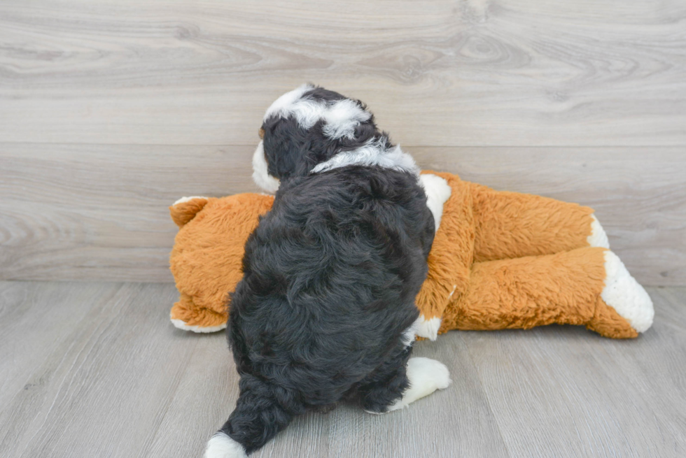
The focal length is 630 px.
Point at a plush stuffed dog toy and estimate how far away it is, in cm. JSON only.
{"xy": [463, 263], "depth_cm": 58.9}
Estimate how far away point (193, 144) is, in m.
0.67
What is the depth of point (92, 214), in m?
0.70
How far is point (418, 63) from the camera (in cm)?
63.6
